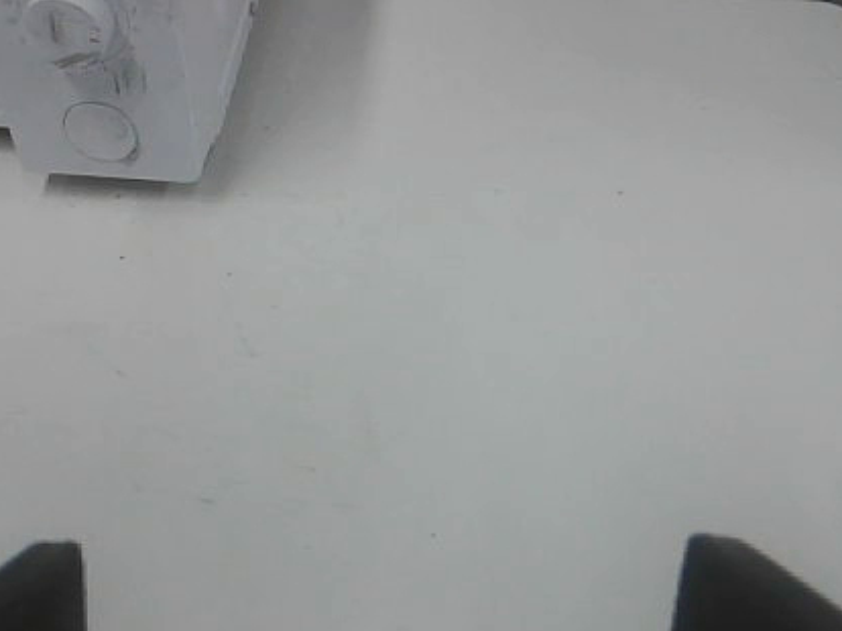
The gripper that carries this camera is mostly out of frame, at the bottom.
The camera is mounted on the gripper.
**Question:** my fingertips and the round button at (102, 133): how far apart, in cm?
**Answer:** 43.3 centimeters

